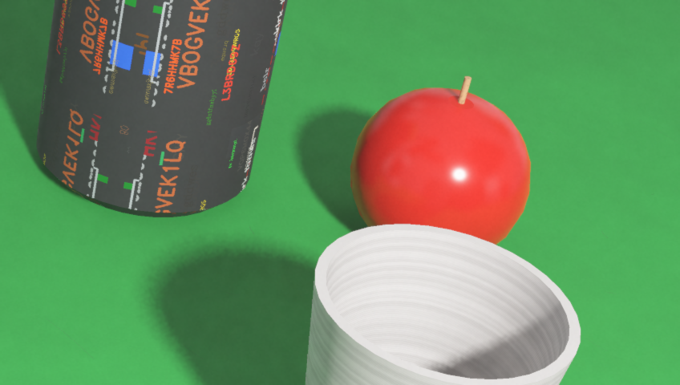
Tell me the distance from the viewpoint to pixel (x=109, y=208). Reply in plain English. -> Depth: 555 mm.
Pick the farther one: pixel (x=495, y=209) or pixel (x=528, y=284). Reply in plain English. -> Pixel (x=495, y=209), it's more distant.
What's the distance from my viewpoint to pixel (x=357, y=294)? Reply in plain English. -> Estimated at 428 mm.
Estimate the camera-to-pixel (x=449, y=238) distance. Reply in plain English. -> Depth: 430 mm.
